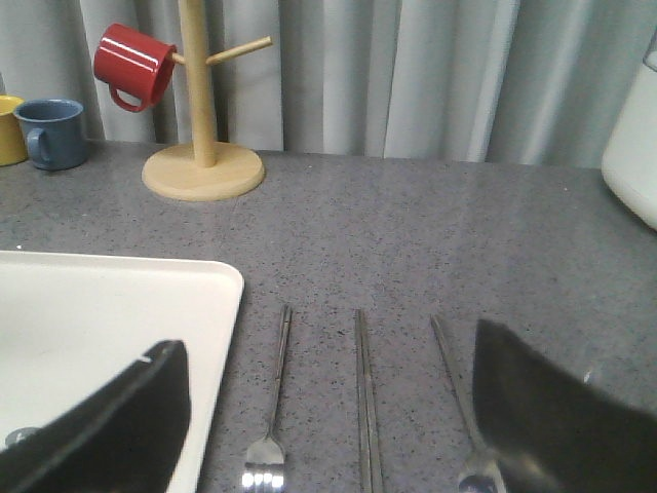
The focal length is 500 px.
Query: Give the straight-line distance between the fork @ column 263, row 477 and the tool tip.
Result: I estimate 234 millimeters.
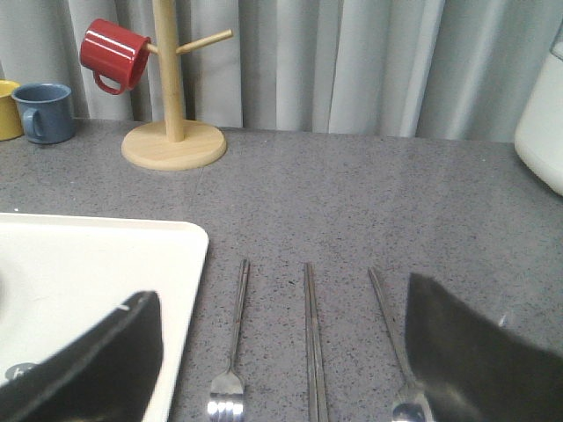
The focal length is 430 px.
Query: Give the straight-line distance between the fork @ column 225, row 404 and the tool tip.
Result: I estimate 235 millimeters.
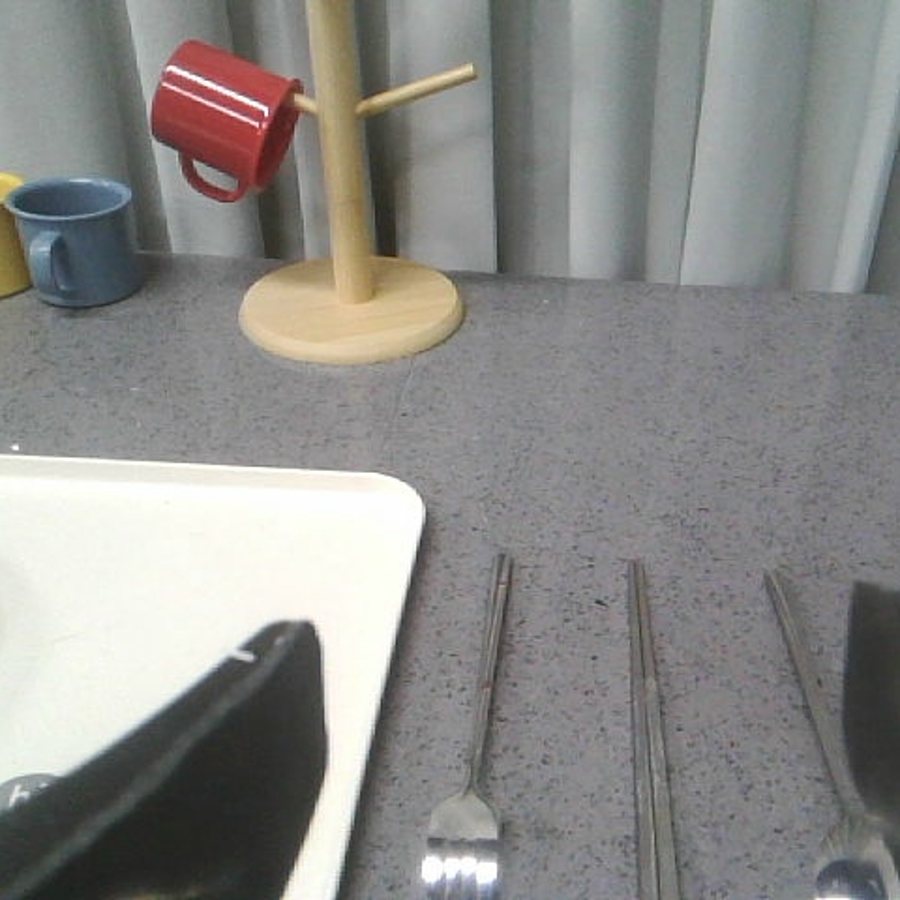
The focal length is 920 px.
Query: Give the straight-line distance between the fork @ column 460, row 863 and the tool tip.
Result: I estimate 235 millimeters.
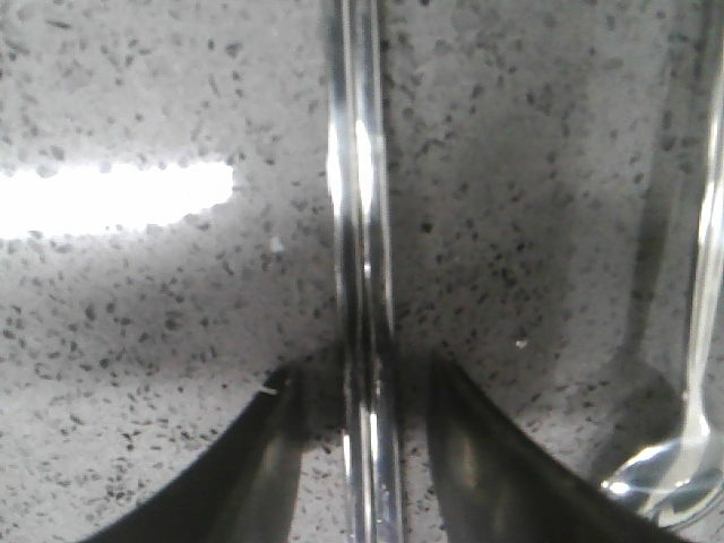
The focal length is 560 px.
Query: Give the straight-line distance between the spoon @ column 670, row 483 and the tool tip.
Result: I estimate 85 millimeters.
